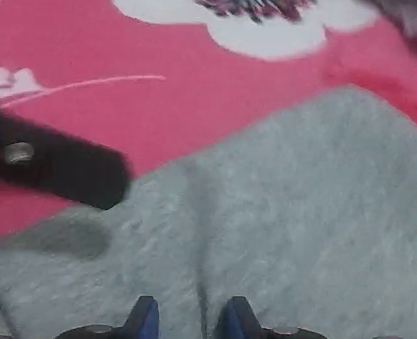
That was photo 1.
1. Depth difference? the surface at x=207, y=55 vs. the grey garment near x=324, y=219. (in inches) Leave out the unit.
5.0
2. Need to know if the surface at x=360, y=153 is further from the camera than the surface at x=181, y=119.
Nope
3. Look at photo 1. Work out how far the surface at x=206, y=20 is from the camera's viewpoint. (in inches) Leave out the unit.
14.7
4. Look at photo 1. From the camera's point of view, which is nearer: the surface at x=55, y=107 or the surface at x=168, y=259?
surface at x=168, y=259
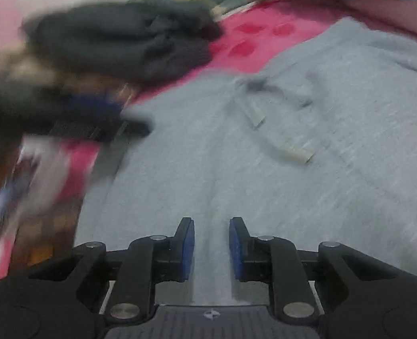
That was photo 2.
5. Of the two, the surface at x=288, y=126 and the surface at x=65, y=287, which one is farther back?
surface at x=288, y=126
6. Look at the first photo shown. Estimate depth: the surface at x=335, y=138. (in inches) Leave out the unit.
9.1
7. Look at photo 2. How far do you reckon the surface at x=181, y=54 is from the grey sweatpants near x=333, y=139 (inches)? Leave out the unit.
10.1
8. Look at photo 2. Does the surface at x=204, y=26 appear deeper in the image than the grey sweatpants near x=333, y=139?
Yep
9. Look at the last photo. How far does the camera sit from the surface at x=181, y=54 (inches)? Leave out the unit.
15.2
